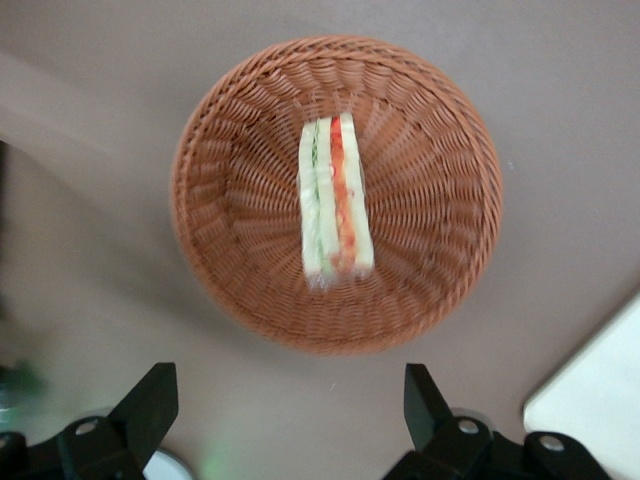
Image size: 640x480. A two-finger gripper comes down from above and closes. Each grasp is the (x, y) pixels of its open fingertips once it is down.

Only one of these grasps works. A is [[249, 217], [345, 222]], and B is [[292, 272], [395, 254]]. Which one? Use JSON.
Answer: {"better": "B", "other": "finger_hits_object"}

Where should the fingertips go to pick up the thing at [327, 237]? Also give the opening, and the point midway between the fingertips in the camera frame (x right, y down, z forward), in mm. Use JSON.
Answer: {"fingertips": [[291, 255], [387, 259]], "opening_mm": 76, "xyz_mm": [13, 10, 306]}

